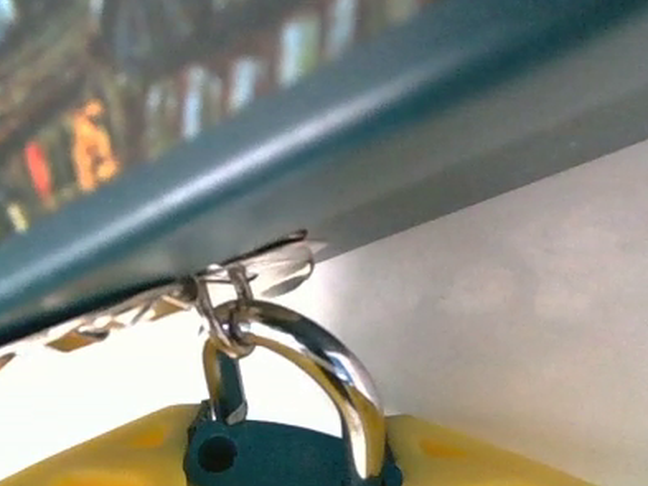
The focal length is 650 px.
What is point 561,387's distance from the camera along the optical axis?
9.1 centimetres

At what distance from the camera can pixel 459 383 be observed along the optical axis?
0.098 metres

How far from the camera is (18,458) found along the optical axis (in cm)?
14.7

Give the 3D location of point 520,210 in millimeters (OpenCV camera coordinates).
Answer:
(27, -5, 92)

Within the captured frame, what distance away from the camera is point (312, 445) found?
0.238ft

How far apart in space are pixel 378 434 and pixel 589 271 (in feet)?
0.131

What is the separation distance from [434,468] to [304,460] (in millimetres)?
15

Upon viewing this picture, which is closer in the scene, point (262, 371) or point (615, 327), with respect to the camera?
point (615, 327)

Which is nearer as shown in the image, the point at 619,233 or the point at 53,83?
the point at 53,83

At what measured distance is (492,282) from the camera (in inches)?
3.73

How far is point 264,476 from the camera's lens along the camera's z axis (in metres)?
0.070

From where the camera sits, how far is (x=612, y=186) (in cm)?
8.7

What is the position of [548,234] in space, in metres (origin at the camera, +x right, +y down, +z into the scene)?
(0.031, -0.001, 0.091)

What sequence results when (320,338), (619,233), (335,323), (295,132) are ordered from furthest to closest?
(335,323) → (619,233) → (320,338) → (295,132)

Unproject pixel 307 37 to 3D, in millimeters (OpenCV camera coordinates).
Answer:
(-1, -9, 28)

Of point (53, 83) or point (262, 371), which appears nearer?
point (53, 83)

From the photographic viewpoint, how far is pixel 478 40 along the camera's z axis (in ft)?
0.088

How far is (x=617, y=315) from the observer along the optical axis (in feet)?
0.287

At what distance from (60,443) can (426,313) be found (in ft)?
0.293

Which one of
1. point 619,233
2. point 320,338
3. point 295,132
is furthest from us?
point 619,233

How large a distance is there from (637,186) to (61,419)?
0.393 feet
